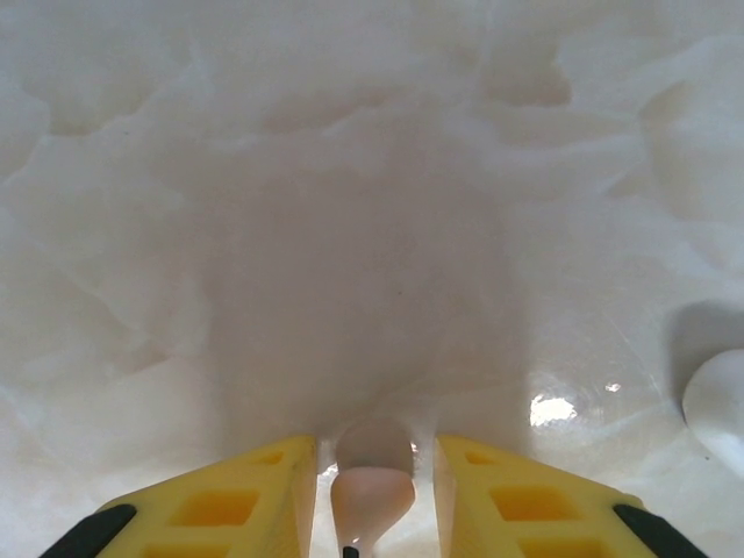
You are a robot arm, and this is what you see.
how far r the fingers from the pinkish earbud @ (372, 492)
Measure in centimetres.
0.8 centimetres
